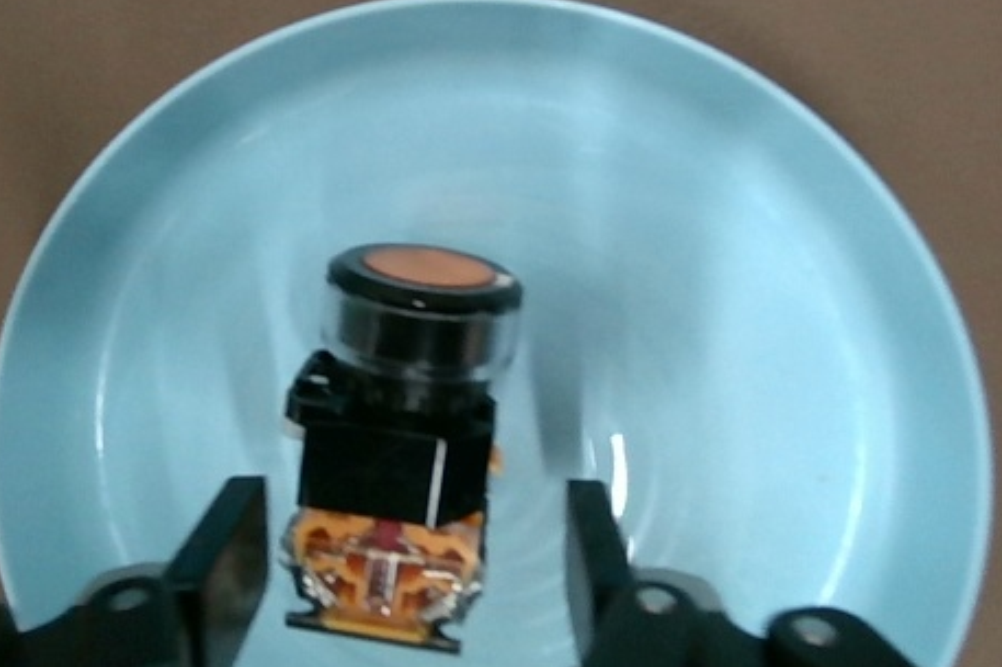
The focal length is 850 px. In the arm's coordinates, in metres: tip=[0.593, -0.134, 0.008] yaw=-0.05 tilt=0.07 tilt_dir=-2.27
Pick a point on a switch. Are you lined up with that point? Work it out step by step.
Switch: at (402, 448)
Going straight down, the gripper lands at: (414, 550)
Gap right in the image ≈ 0.001 m
Gap up in the image ≈ 0.027 m
Image right, in the arm's axes = (cos(yaw), sin(yaw)) = (cos(-0.05), sin(-0.05)) = (0.999, -0.050)
Image up, in the arm's axes = (-sin(yaw), cos(yaw)) = (0.050, 0.999)
Move = gap right × image right + gap up × image up = 0.001 × (0.999, -0.050) + 0.027 × (0.050, 0.999) = (0.002, 0.027) m
Target = tip + move = (0.593, -0.134) + (0.002, 0.027) = (0.595, -0.107) m
Length of the move = √(0.002² + 0.027²) = 0.027 m
Lined up (within 0.02 m)? 0.027 ≥ 0.02, so no
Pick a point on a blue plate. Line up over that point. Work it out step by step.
Blue plate: at (788, 242)
Going straight down, the gripper lands at: (414, 550)
Gap right in the image ≈ 0.072 m
Gap up in the image ≈ 0.058 m
Image right, in the arm's axes = (cos(yaw), sin(yaw)) = (cos(-0.05), sin(-0.05)) = (0.999, -0.050)
Image up, in the arm's axes = (-sin(yaw), cos(yaw)) = (0.050, 0.999)
Move = gap right × image right + gap up × image up = 0.072 × (0.999, -0.050) + 0.058 × (0.050, 0.999) = (0.075, 0.054) m
Target = tip + move = (0.593, -0.134) + (0.075, 0.054) = (0.668, -0.080) m
Length of the move = √(0.075² + 0.054²) = 0.092 m
Lined up to begin with (within 0.02 m)? 0.092 ≥ 0.02, so no
